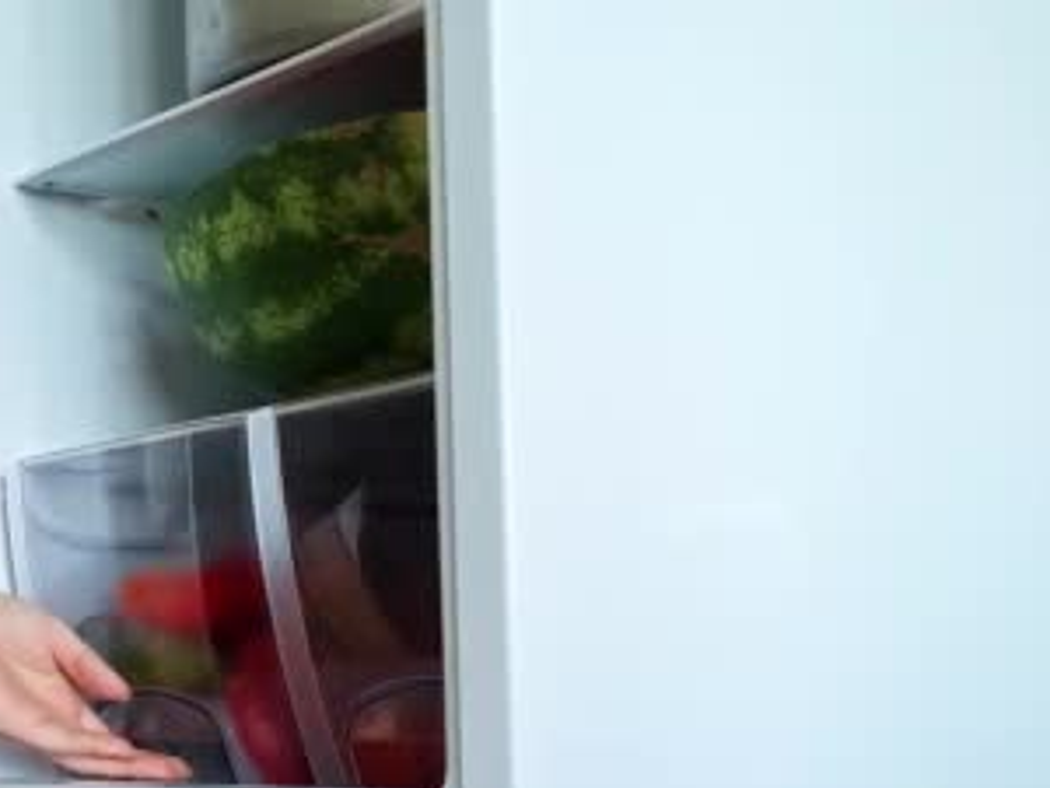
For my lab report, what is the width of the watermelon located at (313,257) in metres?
Roughly 0.20 m
